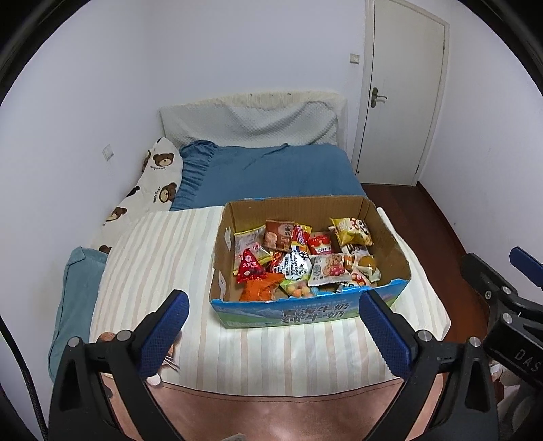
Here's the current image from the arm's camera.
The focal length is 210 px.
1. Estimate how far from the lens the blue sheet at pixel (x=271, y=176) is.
50.9 inches
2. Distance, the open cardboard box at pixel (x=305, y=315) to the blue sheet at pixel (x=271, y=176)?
42.6 inches
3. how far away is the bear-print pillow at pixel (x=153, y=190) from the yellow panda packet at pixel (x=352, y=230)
47.6 inches
